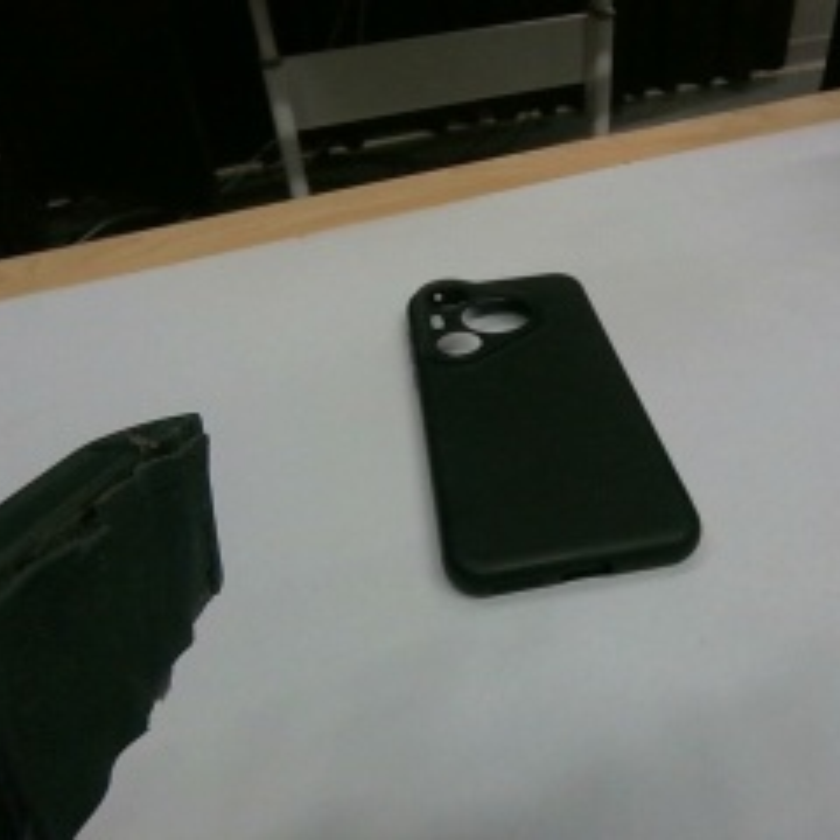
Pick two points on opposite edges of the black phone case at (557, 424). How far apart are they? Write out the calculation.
Real span ≈ 7.6 cm
Opposite edges: (428, 443), (646, 411)
Span in the image = √((646 − 428)² + (443 − 411)²) = 220 px
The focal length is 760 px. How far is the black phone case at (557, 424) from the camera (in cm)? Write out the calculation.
Depth = focal length × real span ÷ span in the image = 760 × 7.6 ÷ 220 = 26.3 cm
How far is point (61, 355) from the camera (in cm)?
32.0
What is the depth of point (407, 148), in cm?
215.6
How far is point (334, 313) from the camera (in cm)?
33.9
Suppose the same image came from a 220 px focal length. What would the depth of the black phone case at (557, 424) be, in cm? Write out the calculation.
Depth = focal length × real span ÷ span in the image = 220 × 7.6 ÷ 220 = 7.6 cm
